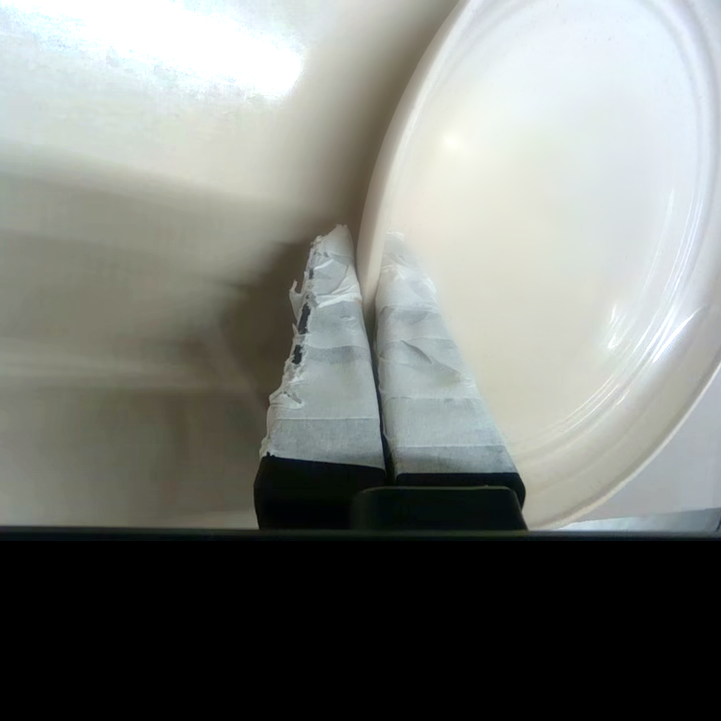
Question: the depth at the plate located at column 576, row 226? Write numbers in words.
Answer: Twenty centimetres.

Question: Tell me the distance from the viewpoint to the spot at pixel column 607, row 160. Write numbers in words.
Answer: Twenty centimetres.

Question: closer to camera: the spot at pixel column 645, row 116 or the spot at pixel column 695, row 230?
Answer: The spot at pixel column 645, row 116.

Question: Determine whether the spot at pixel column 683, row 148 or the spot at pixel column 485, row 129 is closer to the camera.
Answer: The spot at pixel column 485, row 129.

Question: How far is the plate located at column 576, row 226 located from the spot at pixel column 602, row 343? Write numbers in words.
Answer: Six centimetres.

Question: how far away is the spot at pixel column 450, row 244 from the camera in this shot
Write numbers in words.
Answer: Seventeen centimetres.

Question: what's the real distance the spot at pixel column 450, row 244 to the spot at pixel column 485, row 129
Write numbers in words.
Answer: Four centimetres.

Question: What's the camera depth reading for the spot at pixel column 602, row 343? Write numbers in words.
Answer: Twenty-three centimetres.

